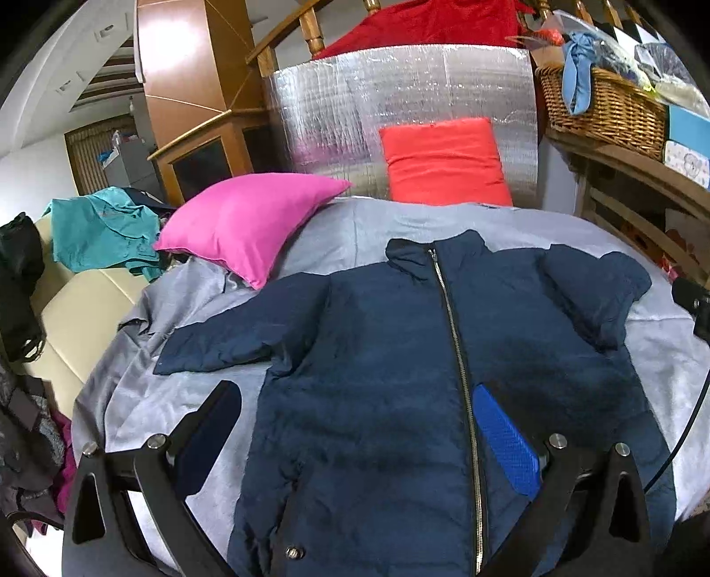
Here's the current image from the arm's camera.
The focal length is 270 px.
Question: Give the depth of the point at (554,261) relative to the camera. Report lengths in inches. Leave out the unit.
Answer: 13.0

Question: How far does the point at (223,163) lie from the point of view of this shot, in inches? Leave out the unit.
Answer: 30.8

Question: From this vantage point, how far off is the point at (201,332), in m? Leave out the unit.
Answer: 0.415

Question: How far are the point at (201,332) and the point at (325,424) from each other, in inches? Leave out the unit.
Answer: 11.5

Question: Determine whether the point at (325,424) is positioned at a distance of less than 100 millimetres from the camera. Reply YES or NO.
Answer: NO

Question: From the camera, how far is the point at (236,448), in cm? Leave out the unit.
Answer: 26.1

